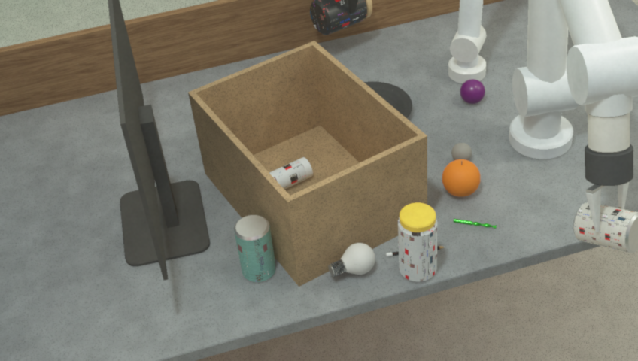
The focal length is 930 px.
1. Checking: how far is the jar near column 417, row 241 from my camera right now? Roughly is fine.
approximately 1.7 m
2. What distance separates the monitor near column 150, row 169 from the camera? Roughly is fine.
approximately 1.7 m
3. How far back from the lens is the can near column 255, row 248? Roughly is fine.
approximately 1.7 m
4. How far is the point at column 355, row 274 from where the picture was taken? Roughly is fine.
approximately 1.8 m
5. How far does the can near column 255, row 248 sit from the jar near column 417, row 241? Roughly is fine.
approximately 0.3 m
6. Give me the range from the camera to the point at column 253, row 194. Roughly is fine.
approximately 1.8 m
